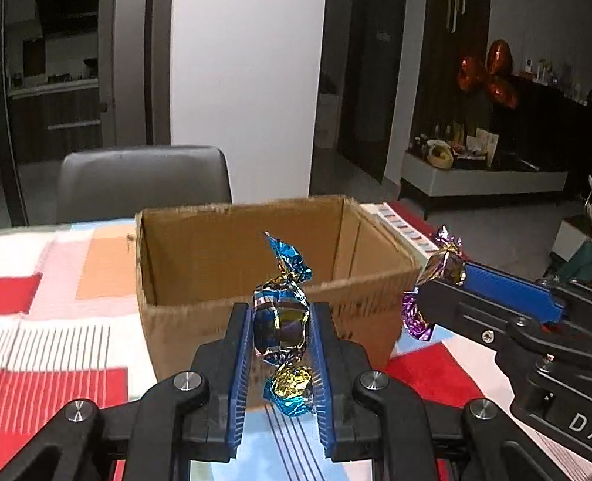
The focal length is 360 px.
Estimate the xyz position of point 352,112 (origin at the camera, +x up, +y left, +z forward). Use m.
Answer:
(1.233, -0.556, 3.329)

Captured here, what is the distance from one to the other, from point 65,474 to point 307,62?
4.795ft

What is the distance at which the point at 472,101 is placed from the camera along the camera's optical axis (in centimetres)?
241.0

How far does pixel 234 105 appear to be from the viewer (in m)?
1.304

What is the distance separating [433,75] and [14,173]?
2.631 meters

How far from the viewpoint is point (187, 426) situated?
0.229ft

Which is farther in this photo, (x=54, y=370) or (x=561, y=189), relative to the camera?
(x=561, y=189)

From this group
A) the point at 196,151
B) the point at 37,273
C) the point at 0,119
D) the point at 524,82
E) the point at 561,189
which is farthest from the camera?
the point at 561,189

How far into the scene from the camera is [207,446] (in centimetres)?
6.7

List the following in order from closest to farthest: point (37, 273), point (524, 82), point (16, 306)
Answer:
point (16, 306), point (37, 273), point (524, 82)

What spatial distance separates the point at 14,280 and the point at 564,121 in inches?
158.86

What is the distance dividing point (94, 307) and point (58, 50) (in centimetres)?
356.3

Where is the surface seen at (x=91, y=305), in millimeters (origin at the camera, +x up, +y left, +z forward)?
(-89, 267, 416)

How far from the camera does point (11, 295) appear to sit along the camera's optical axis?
0.400 meters

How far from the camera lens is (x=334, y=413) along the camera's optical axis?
74 mm

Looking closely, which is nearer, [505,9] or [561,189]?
[505,9]

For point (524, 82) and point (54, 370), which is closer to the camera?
point (54, 370)

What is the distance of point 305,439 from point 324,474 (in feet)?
0.133

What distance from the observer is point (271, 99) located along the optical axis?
1.335 m

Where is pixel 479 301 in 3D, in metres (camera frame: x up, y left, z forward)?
(-0.024, -0.071, 0.125)

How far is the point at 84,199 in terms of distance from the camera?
0.638 meters

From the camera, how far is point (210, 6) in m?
1.075

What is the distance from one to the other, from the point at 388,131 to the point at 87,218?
8.545 ft
